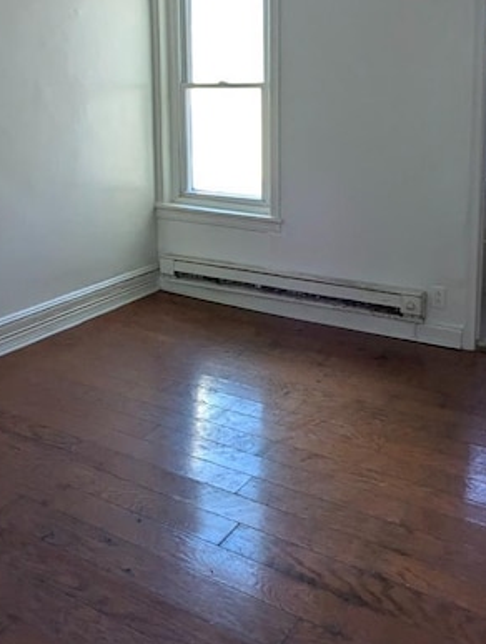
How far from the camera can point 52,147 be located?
12.1 ft

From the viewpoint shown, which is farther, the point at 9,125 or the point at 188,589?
the point at 9,125

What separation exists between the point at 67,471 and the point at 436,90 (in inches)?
101

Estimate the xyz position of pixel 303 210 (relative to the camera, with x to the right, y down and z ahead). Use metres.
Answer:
(0.38, -0.71, 3.95)

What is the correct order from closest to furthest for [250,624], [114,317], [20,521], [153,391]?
[250,624]
[20,521]
[153,391]
[114,317]

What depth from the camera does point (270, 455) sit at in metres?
2.74

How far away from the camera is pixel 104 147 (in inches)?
159

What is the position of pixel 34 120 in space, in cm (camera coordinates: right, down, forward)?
(-118, -115, 354)

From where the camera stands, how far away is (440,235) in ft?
11.6

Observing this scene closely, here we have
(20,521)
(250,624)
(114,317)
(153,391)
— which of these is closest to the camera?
(250,624)

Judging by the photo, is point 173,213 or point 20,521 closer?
point 20,521

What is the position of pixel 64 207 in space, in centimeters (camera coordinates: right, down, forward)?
(-108, -72, 388)

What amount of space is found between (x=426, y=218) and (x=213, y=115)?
163 centimetres

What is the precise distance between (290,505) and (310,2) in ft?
8.87

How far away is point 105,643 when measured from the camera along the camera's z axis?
6.34 feet

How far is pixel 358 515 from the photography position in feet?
7.79

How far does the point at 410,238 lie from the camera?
12.0 feet

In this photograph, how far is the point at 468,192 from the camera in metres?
3.38

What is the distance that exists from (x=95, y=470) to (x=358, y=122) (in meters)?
2.29

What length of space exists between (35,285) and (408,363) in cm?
215

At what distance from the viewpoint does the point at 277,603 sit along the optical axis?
2.03m

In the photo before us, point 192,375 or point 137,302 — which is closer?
point 192,375

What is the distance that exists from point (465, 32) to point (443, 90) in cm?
32
